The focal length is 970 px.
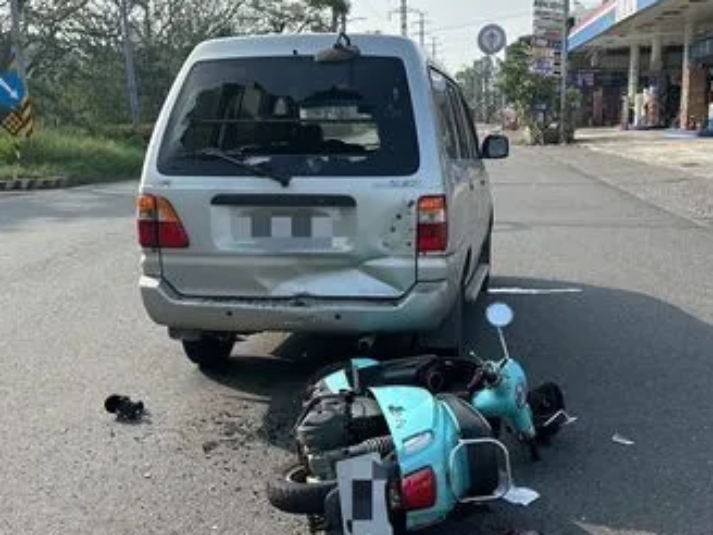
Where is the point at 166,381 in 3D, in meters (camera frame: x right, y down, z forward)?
(-1.16, 0.70, 5.88)

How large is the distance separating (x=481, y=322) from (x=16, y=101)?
18267 millimetres

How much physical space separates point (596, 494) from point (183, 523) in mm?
1746

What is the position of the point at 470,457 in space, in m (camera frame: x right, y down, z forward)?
(0.42, 0.69, 3.49)

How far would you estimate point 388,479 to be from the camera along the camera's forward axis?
10.9 feet

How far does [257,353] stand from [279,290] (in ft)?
5.28

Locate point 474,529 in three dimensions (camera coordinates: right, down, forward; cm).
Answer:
(47, 105, 381)

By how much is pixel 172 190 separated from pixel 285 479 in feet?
6.42

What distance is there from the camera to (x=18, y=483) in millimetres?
4354

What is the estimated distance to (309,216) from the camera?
16.1ft

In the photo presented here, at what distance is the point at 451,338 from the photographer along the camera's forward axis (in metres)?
5.16

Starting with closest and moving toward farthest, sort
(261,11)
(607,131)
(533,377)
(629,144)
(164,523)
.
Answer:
(164,523) → (533,377) → (629,144) → (607,131) → (261,11)

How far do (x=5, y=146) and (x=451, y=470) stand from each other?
22972 mm

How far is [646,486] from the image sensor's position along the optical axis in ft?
13.7

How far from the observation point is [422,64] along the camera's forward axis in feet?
17.2

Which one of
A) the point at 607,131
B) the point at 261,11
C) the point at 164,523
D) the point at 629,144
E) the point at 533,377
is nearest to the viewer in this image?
the point at 164,523

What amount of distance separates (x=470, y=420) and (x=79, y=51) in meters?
54.6

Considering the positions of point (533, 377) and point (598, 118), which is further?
point (598, 118)

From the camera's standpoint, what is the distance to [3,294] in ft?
28.8

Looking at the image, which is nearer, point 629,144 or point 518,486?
point 518,486

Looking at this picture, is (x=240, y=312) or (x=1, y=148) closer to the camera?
(x=240, y=312)

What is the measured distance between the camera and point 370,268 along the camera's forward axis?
4.86 m

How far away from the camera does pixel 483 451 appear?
3.49 metres
